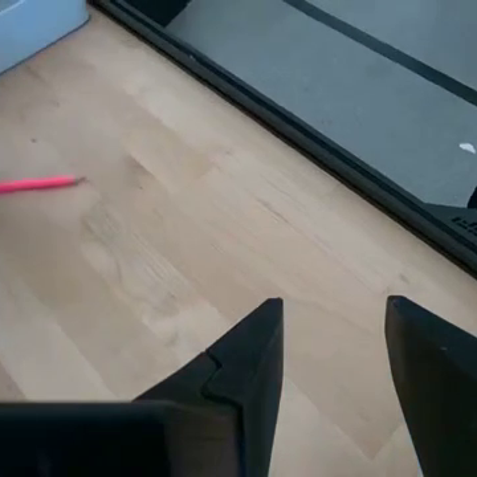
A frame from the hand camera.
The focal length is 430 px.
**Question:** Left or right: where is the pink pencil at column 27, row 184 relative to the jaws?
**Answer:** left

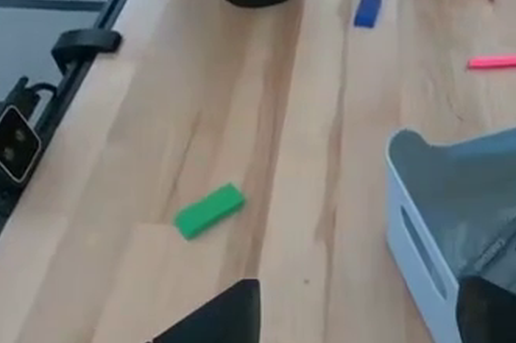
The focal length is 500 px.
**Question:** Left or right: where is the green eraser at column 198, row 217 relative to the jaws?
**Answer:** left

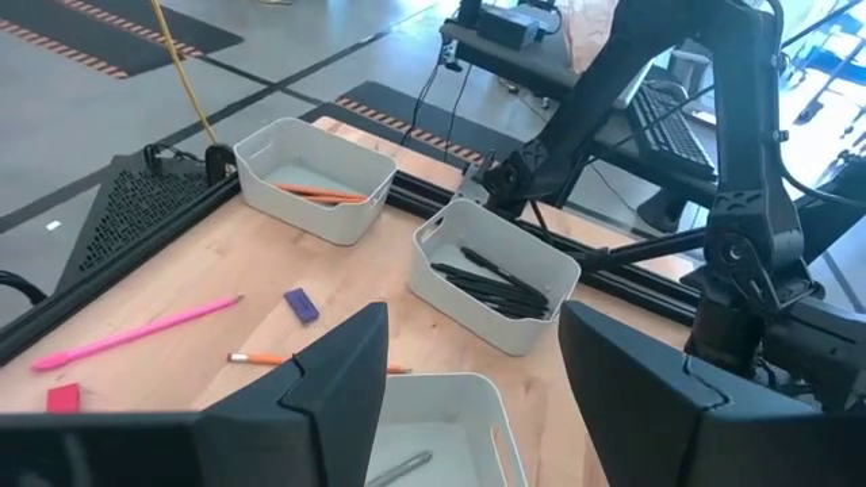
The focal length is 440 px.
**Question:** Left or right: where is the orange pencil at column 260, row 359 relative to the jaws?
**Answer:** left

